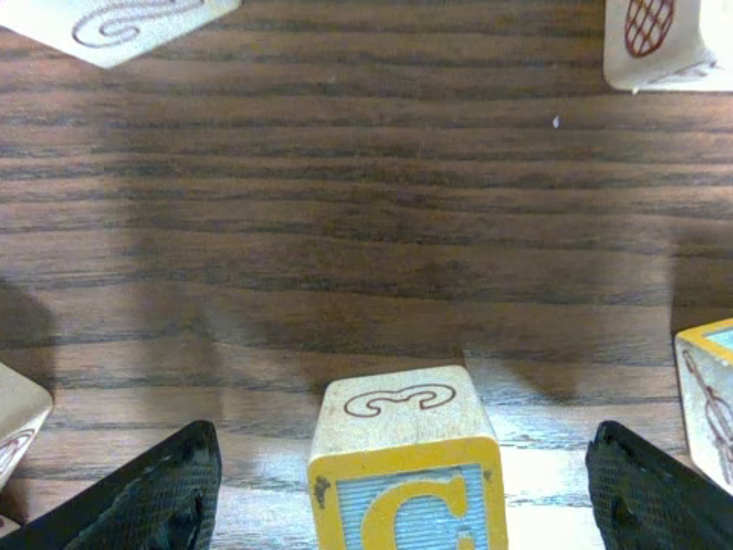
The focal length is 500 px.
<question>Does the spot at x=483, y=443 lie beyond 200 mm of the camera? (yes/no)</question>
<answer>no</answer>
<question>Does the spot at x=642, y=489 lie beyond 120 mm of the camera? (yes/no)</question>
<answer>no</answer>
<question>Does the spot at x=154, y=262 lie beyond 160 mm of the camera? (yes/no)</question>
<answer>no</answer>
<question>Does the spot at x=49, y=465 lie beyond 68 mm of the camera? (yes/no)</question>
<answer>yes</answer>
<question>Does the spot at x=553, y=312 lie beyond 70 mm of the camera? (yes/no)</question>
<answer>yes</answer>
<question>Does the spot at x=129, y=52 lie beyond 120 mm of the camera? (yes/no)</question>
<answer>no</answer>
